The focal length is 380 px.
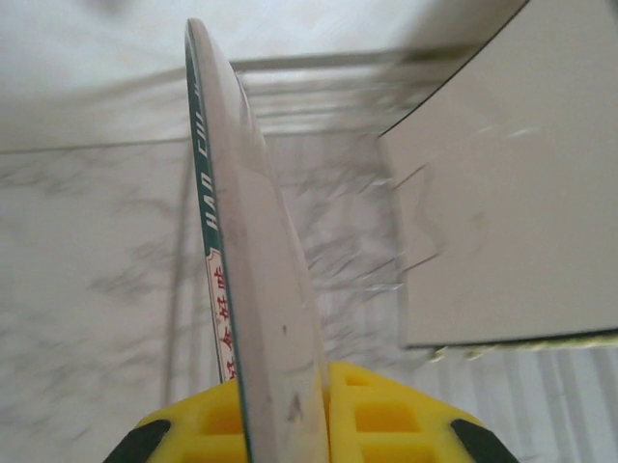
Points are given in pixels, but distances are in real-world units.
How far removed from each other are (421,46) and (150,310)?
357 mm

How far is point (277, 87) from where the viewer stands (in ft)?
1.192

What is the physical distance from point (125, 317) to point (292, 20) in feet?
1.044

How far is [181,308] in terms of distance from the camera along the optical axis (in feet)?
1.258

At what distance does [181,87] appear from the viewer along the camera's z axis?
36.1 cm

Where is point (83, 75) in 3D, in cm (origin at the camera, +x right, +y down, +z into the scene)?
(-20.4, -14.4, 34.0)

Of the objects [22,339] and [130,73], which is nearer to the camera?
[130,73]

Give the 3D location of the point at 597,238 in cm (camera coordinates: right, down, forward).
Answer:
(15.2, 0.2, 19.9)

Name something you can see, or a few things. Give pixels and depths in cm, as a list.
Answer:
- dish rack (319, 96): 37.8 cm

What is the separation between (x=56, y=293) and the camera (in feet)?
1.296

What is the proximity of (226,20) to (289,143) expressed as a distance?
15.8 centimetres

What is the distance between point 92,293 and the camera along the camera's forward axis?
0.393 metres

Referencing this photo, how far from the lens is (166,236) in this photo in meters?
0.409

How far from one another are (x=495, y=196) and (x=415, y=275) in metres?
0.101

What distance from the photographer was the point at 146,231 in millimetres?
412

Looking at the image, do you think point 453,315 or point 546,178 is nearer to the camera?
point 546,178

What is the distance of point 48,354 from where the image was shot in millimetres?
376

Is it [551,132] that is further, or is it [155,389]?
[155,389]
